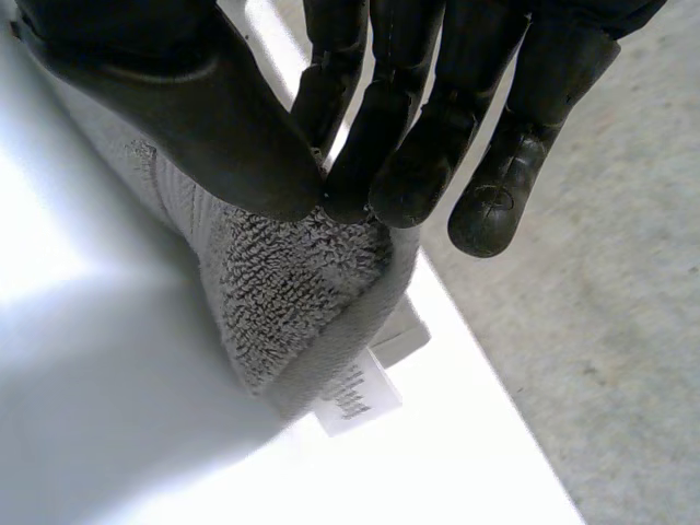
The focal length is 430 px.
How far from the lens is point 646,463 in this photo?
508 millimetres

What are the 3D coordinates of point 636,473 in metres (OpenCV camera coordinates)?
(0.349, 0.258, 0.514)

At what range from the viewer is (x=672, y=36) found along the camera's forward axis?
0.497 metres

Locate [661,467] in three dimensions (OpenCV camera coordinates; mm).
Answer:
(370, 246, 502)

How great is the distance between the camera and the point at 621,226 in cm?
52.0

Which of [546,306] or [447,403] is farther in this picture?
[546,306]

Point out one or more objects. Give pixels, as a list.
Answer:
- white label [356,399]

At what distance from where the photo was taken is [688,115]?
48.9cm

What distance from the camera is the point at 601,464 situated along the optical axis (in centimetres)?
53.1

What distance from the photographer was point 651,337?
0.506 metres

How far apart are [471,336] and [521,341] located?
64mm

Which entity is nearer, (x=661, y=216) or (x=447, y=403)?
(x=447, y=403)

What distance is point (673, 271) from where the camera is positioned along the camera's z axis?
0.496 metres

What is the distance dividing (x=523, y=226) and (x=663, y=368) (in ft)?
0.755

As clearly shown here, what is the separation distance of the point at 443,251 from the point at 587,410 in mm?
275

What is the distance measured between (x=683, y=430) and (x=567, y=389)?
123 mm

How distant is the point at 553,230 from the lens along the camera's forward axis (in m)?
0.557
